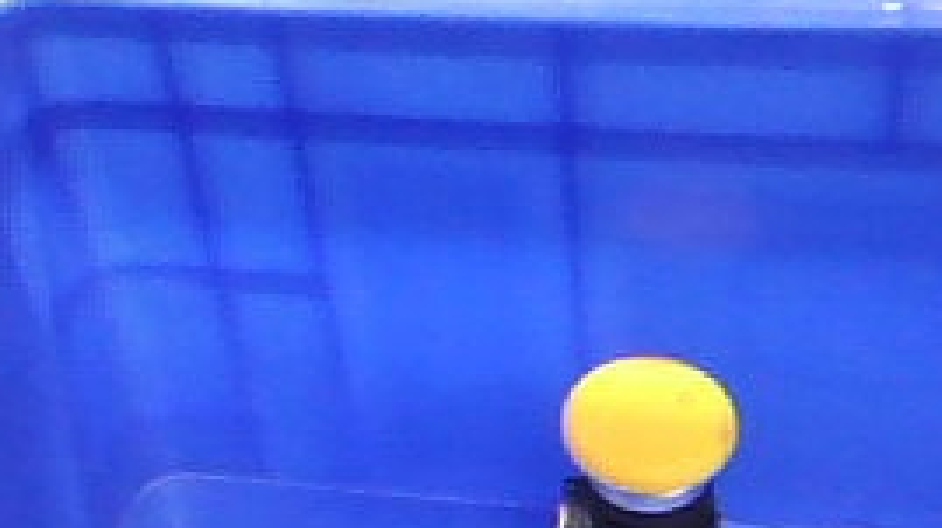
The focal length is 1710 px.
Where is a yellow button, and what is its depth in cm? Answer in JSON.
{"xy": [653, 424], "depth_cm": 36.4}
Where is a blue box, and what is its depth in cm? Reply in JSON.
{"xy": [131, 372], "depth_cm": 43.9}
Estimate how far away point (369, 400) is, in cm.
43.1
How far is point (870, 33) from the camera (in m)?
0.330
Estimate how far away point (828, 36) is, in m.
0.333
